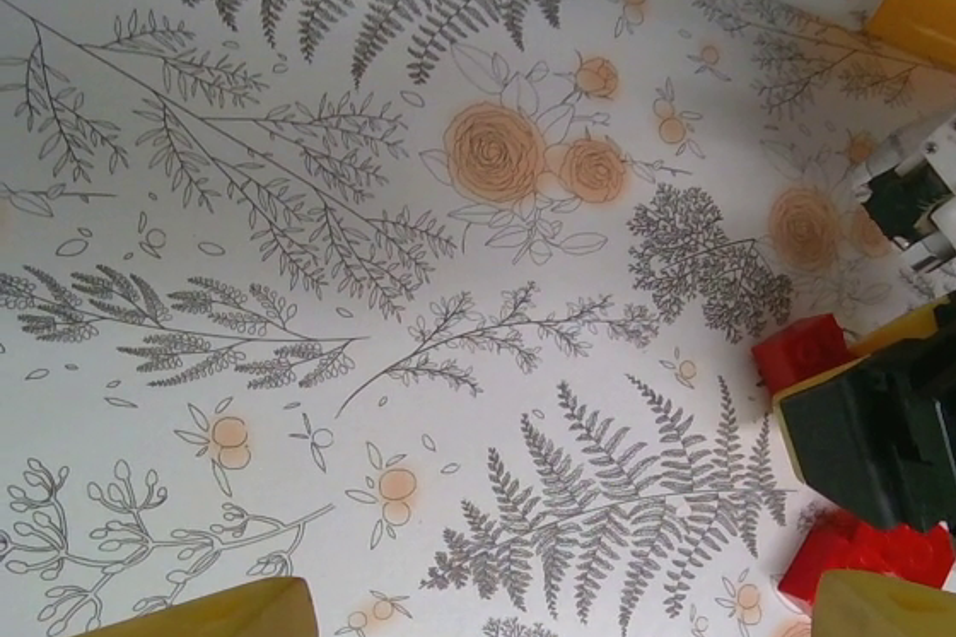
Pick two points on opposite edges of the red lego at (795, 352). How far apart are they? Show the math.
Actual span ≈ 3.8 cm
Edges: (758, 369), (843, 333)
Span in the image = √((843 - 758)² + (369 - 333)²) = 92 px
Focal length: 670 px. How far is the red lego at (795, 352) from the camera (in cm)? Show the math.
Depth = focal length × actual span / span in the image = 670 × 3.8 / 92 = 27.7 cm
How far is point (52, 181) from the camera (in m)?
0.207
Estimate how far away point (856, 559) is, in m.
0.277
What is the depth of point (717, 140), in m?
0.292
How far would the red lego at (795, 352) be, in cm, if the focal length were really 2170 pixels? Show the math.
Depth = focal length × actual span / span in the image = 2170 × 3.8 / 92 = 89.6 cm
